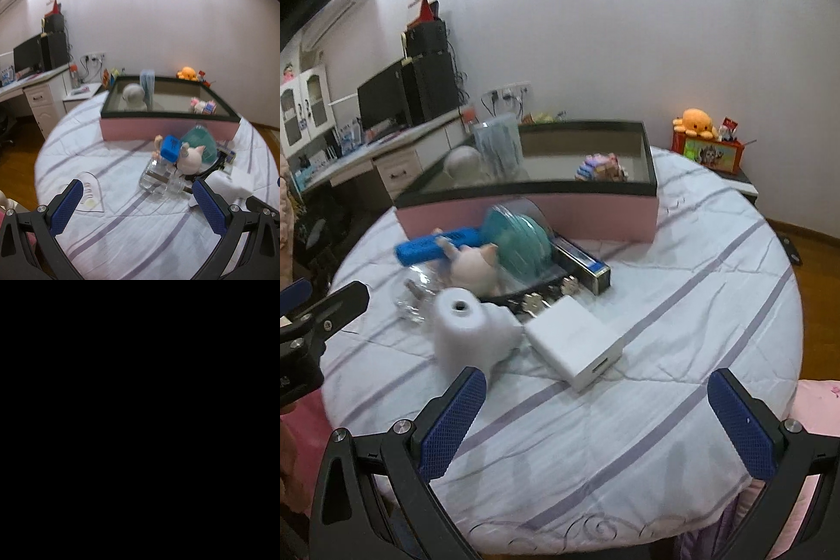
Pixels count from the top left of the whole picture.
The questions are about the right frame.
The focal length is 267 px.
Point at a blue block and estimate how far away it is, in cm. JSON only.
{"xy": [437, 250], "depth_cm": 17.3}
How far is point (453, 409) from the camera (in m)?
0.078
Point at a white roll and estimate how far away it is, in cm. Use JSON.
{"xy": [467, 332], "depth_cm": 12.5}
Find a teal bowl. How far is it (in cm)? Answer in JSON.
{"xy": [518, 244], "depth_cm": 18.8}
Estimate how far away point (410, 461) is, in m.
0.047
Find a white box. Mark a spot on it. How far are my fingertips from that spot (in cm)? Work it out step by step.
Where the fingertips would meet: at (597, 369), depth ≈ 12.9 cm
White box: at (577, 343), depth ≈ 14.9 cm
Forward = object depth - fingertip depth = 14.9 - 12.9 = 2.0 cm
Right of the fingertips ≈ -1.1 cm
Down from the fingertips ≈ -1.0 cm
Distance = √(forward² + right² + down²) = √(2.0² + (-1.1)² + (-1.0)²) = 2.5 cm
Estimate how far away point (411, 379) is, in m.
0.146
